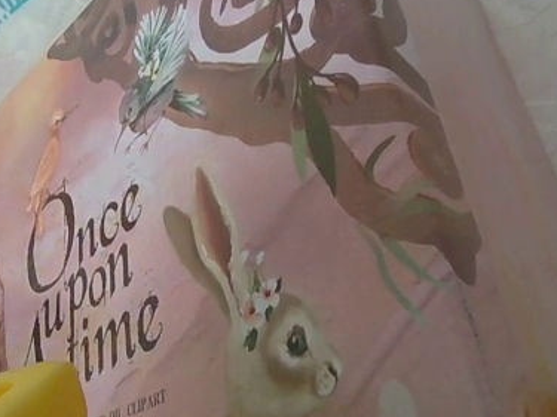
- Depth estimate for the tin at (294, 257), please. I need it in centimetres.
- around 9.4cm
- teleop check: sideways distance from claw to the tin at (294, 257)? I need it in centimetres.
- 0.5cm left
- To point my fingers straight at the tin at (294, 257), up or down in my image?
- up
